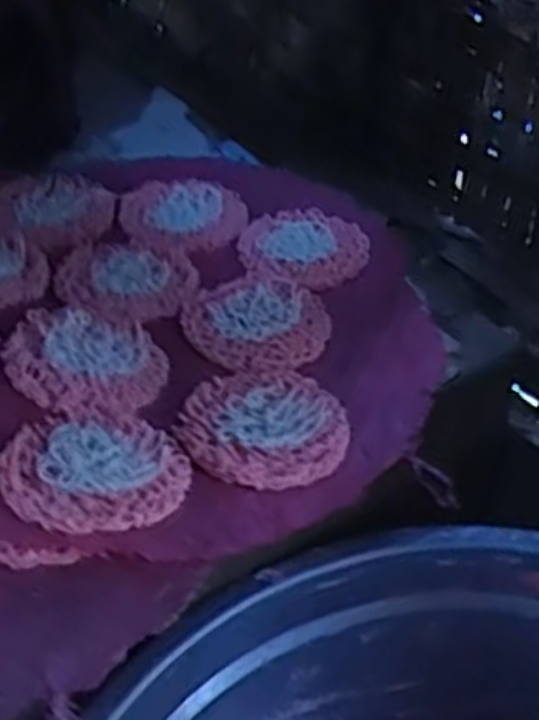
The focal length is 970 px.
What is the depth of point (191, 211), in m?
0.626
